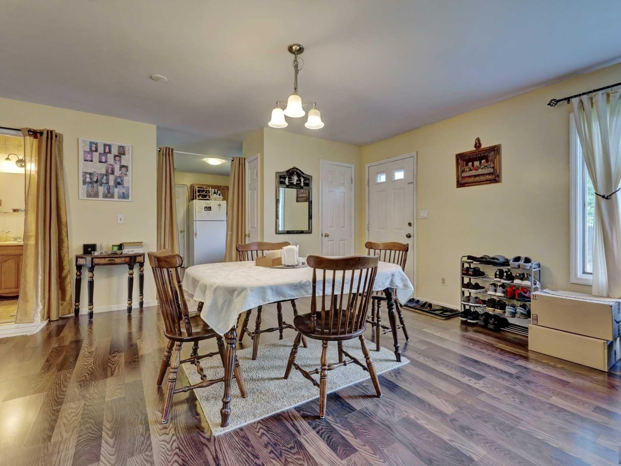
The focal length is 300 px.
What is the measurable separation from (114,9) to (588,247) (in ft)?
13.6

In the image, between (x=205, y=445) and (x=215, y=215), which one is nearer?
(x=205, y=445)

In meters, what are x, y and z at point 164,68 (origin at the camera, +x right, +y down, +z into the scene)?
(-1.25, -1.42, 2.66)

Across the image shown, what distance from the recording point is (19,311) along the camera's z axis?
10.8 feet

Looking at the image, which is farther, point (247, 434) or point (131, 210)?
point (131, 210)

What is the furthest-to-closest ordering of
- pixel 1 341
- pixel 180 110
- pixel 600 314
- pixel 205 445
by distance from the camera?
pixel 180 110 → pixel 1 341 → pixel 600 314 → pixel 205 445

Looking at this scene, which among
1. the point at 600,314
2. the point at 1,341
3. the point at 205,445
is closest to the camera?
the point at 205,445

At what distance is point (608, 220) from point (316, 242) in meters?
3.30

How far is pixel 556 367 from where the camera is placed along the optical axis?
7.27 feet

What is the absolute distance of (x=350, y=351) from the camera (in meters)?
2.48

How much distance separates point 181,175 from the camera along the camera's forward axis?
23.7 ft

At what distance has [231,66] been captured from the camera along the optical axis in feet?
8.63

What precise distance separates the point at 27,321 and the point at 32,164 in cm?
169

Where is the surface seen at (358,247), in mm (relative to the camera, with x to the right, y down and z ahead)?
(840, 247, 5211)

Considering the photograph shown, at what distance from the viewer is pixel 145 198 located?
4.10 metres

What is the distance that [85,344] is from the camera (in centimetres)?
274

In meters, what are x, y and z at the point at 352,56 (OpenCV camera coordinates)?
(0.34, -1.43, 2.44)

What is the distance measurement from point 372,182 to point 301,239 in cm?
155

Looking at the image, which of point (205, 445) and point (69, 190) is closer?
point (205, 445)

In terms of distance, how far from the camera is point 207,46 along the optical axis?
7.68 ft

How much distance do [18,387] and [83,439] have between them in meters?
0.90

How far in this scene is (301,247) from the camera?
458cm

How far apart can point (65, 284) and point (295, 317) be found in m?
3.18
